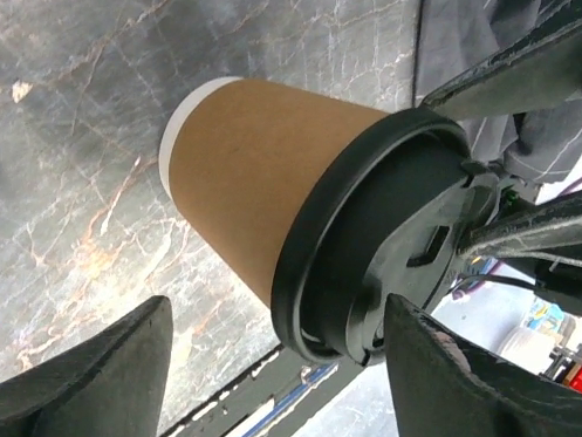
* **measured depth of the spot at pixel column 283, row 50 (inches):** 8.6
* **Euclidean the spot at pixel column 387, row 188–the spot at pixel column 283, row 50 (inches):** 4.3
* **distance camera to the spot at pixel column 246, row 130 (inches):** 6.5
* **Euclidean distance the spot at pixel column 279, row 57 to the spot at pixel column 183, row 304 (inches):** 4.9
